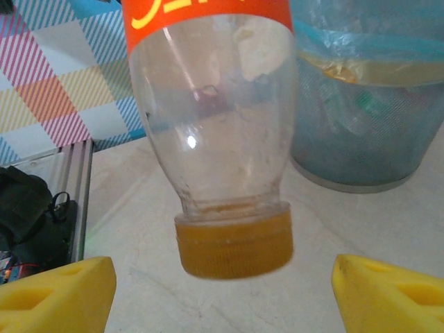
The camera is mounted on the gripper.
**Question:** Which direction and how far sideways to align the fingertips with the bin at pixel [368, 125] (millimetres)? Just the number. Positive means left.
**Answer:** -180

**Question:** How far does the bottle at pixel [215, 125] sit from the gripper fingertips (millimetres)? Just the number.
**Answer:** 50

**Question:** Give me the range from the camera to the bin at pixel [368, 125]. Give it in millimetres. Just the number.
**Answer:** 331

